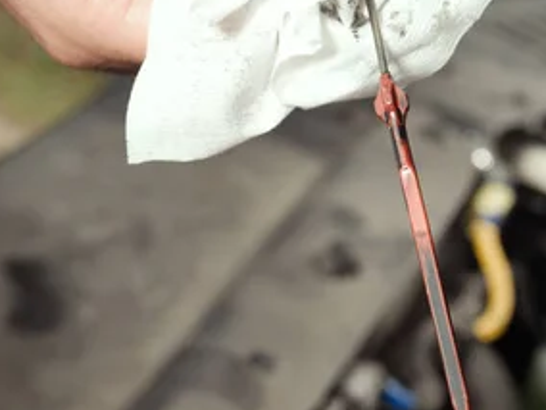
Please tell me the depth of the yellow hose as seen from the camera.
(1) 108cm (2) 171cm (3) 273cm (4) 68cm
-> (4)
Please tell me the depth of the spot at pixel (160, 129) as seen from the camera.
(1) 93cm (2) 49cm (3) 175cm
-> (2)
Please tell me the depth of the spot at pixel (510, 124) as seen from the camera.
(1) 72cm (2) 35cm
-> (1)
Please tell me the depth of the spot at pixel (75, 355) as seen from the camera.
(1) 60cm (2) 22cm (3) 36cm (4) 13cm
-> (1)
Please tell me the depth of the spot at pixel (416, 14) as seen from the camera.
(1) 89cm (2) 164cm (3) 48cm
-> (3)
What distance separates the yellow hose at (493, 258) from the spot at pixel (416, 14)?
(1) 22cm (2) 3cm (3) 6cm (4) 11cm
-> (1)
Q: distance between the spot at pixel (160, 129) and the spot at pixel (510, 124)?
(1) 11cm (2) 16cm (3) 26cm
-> (3)
